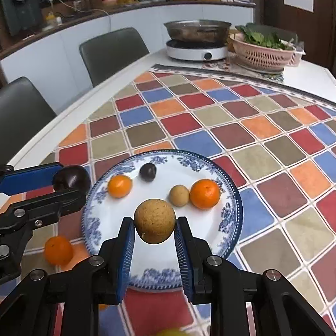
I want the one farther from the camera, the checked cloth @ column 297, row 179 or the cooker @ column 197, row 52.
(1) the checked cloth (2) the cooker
(2)
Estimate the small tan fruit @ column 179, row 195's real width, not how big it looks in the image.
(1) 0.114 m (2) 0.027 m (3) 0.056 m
(2)
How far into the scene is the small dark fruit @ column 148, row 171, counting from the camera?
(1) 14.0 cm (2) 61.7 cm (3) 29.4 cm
(3)
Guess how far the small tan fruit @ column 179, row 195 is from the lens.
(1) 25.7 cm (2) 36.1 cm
(1)
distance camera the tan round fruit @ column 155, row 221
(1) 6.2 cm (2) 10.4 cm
(2)
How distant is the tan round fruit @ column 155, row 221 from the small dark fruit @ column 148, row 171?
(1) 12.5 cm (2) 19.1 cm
(2)
